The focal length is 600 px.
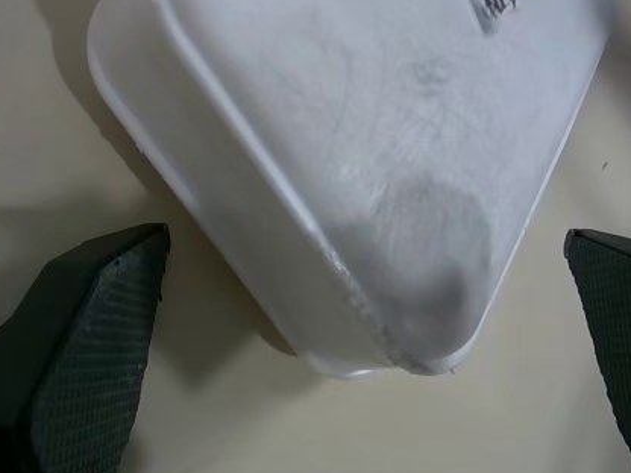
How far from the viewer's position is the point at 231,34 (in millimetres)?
79

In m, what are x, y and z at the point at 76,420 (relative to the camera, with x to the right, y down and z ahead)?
(-0.026, 0.020, 0.067)

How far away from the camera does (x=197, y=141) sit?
8.7cm

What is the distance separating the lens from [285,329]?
0.106 metres

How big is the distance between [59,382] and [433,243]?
0.192 ft

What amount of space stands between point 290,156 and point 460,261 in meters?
0.037

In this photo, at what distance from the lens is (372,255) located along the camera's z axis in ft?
0.287

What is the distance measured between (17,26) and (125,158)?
2.7cm

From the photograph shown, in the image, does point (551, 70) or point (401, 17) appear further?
point (551, 70)

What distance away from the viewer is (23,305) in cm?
6.9

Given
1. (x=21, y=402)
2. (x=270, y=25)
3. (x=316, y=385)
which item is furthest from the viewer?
(x=316, y=385)

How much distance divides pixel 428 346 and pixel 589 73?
4.31 inches

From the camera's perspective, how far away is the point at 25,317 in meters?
0.067

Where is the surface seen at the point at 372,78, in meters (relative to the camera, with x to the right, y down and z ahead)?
(0.009, -0.026, 0.095)

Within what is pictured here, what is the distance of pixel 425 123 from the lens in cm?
10.2

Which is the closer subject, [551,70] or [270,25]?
[270,25]

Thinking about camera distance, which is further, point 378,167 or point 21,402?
point 378,167

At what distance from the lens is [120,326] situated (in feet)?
0.259

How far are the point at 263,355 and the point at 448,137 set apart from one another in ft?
0.177

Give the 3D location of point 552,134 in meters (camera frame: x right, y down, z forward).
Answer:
(0.055, -0.024, 0.136)

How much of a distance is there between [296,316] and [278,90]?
0.125 ft

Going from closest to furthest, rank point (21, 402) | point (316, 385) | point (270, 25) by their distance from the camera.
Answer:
point (21, 402)
point (270, 25)
point (316, 385)

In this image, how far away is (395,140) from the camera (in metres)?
0.095
